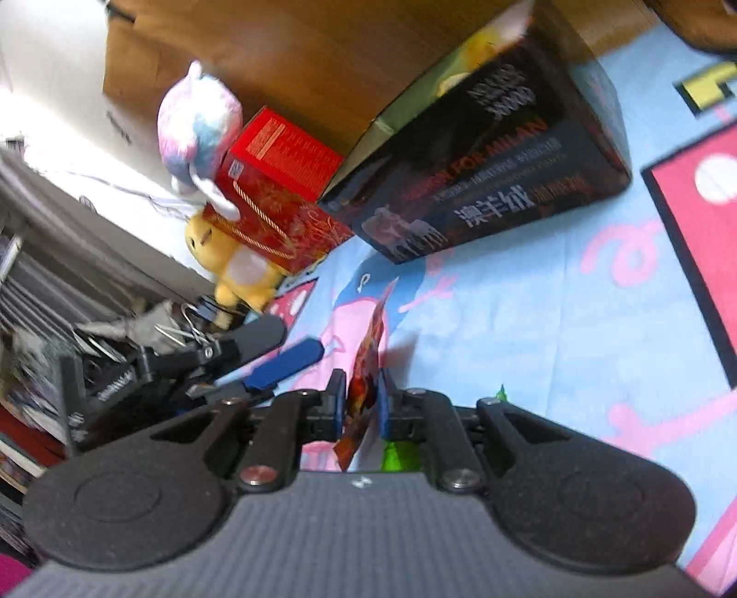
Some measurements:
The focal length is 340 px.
Input: Q: distance between the fluffy pink-and-blue plush toy at [198, 124] and the yellow plush toy at [240, 267]?
Options: 0.41 m | 0.28 m
Output: 0.28 m
Input: Of the yellow plush toy at [240, 267] and the fluffy pink-and-blue plush toy at [198, 124], which has the smaller depth?
Options: the fluffy pink-and-blue plush toy | the yellow plush toy
Output: the fluffy pink-and-blue plush toy
Input: How distant is point [507, 193] from point [328, 271]?
Options: 0.20 m | 0.30 m
Output: 0.30 m
Input: Not the pixel distance, the real one: how far is point [383, 286] from point [321, 249]?
Options: 0.36 m | 0.25 m
Output: 0.25 m
Input: Depth of point [383, 286] from the viewer?
Options: 0.27 m | 0.14 m | 1.03 m | 0.53 m
Output: 0.27 m
Input: Can you tell how far point [248, 253] is from the camera?
Options: 0.58 m | 3.98 m | 1.10 m | 2.09 m
Output: 0.58 m
